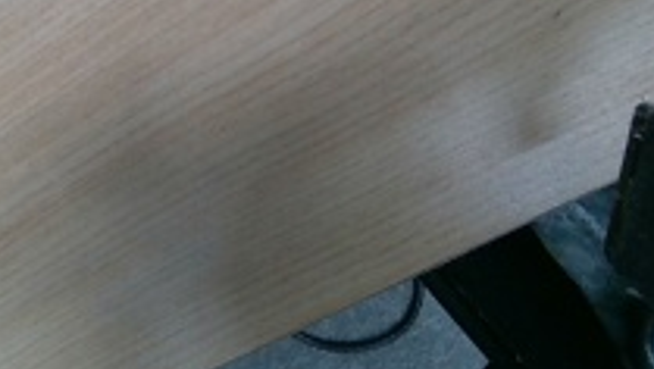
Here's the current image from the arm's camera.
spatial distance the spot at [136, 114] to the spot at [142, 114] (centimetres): 0.1
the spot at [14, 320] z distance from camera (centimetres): 13.2
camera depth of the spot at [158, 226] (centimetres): 12.4
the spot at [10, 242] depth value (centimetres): 12.5
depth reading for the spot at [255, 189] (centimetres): 12.1
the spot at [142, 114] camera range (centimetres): 11.5
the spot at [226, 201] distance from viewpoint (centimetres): 12.2
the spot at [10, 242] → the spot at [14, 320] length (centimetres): 1.8
